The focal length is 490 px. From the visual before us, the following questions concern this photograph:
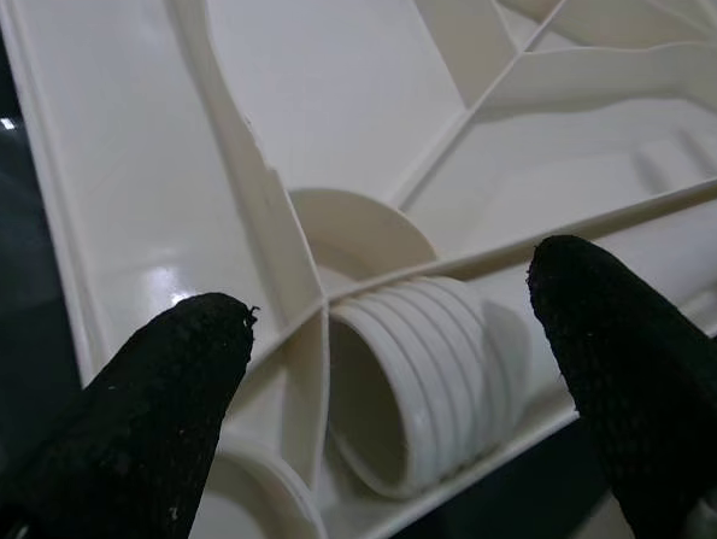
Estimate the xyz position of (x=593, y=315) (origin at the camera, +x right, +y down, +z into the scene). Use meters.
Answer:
(0.037, 0.007, 0.078)

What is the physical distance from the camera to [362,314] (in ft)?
0.353

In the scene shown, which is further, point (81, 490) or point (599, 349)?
point (599, 349)

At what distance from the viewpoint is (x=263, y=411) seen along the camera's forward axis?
0.390 ft

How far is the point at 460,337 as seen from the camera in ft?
0.364

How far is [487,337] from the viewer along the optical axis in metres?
0.114

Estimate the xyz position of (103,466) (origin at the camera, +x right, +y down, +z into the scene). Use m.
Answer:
(-0.028, 0.022, 0.055)

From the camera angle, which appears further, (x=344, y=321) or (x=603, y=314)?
(x=344, y=321)

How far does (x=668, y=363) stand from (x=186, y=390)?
2.57 inches

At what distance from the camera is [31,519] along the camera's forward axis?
0.052 meters

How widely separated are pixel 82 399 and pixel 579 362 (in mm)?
74

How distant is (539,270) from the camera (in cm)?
9.7

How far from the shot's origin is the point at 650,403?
0.064 m

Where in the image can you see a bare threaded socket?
(413,386)

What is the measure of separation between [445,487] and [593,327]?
54 mm

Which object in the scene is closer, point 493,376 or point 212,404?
point 212,404

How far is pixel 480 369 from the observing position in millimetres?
111
